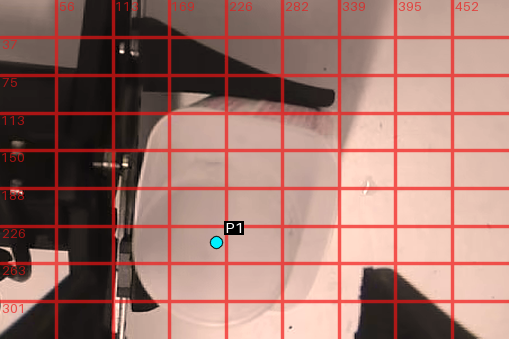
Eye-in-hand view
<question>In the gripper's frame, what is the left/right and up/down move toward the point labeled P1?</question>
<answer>Left: 3 millimeters; up: 10 millimeters</answer>
